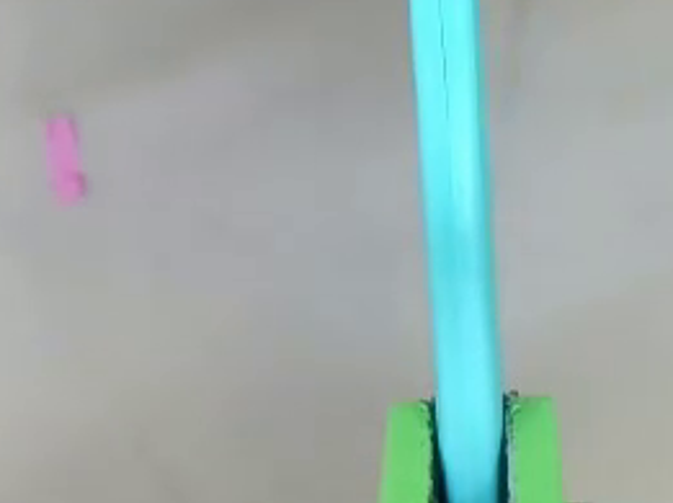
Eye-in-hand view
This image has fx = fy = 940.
From where this photo was taken, how far away is the surface at (506, 352) (inches)? Answer in JSON. Answer: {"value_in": 21.2}
What's the length of the vector from the surface at (400, 181) to the surface at (514, 207) (inches)? Answer in JSON. Answer: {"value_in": 2.7}
Let me check the distance from the surface at (233, 47) to the surface at (125, 251). (in inches) Answer in JSON. Answer: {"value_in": 5.4}
